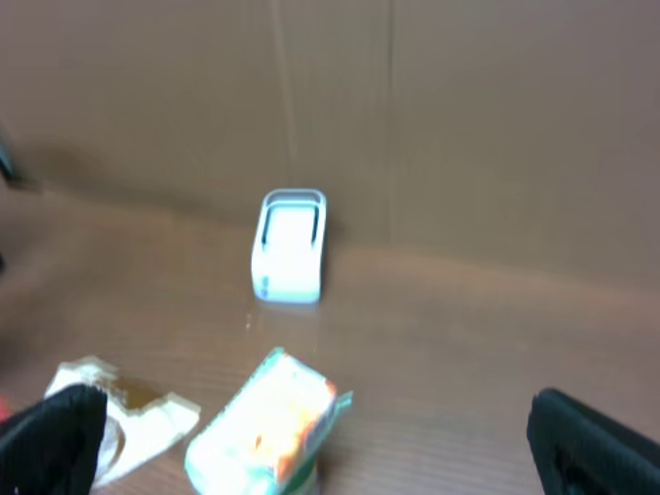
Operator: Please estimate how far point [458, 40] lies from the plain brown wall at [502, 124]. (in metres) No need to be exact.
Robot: 0.10 metres.
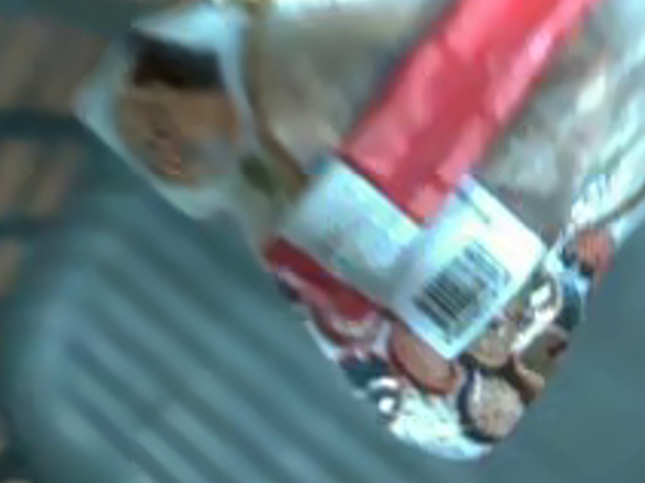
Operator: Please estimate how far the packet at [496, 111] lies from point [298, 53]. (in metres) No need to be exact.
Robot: 0.06 metres.
